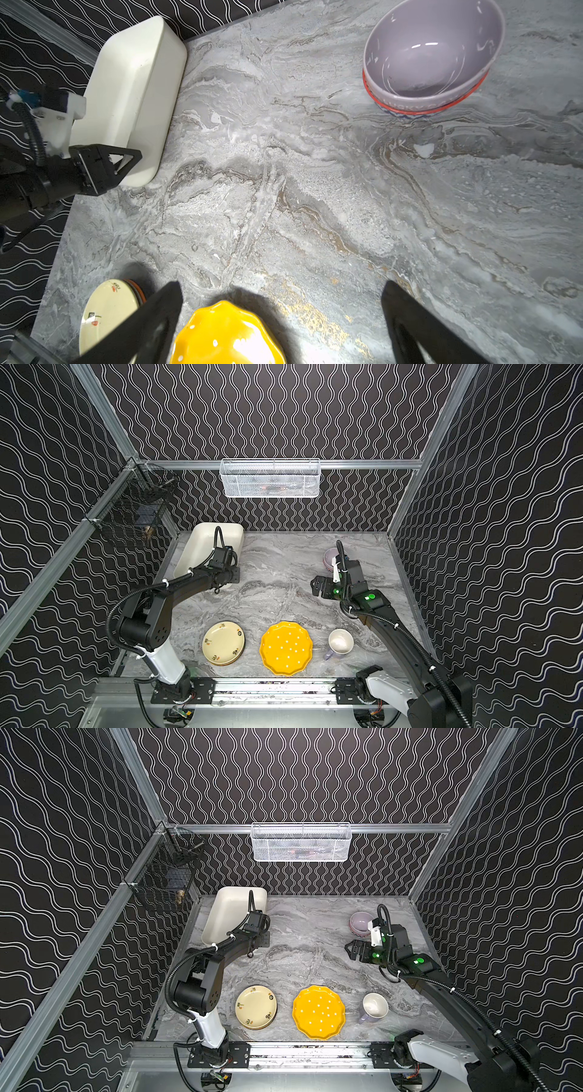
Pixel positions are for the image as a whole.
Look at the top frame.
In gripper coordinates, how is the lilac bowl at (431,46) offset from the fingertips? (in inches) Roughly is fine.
7 in to the right, 4 in up, 8 in forward
